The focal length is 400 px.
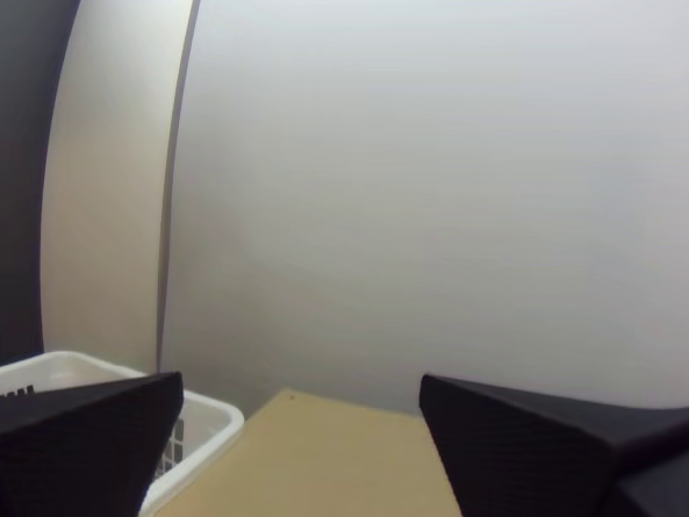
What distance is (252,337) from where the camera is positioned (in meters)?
0.779

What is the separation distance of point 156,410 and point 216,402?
0.466m

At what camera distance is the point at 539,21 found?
599 mm

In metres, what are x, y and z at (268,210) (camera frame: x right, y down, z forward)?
(-0.144, -0.093, 0.761)

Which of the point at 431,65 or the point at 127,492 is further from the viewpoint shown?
the point at 431,65

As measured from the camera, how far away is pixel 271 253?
0.762m

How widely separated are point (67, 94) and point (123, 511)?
130.6 centimetres

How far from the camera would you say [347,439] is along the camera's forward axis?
1.578 feet

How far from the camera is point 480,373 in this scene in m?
0.661

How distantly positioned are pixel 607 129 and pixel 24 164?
4.789ft

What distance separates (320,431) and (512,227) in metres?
0.450

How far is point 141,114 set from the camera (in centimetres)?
85.1

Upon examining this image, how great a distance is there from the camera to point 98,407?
2.39 inches

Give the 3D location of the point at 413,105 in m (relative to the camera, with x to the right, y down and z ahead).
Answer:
(0.127, -0.275, 0.679)

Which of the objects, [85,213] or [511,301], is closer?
[511,301]

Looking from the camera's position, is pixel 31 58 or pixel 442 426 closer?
pixel 442 426

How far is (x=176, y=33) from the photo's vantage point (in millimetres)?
816

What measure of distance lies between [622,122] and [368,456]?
0.695 m

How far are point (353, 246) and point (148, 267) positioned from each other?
0.491 m

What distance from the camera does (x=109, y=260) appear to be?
2.922 feet

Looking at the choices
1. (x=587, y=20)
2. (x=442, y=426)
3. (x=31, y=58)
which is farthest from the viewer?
(x=31, y=58)

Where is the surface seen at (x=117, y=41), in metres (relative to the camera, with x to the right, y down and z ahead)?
(-0.612, -0.630, 0.876)

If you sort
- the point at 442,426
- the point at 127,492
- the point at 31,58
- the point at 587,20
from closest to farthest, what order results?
the point at 127,492
the point at 442,426
the point at 587,20
the point at 31,58
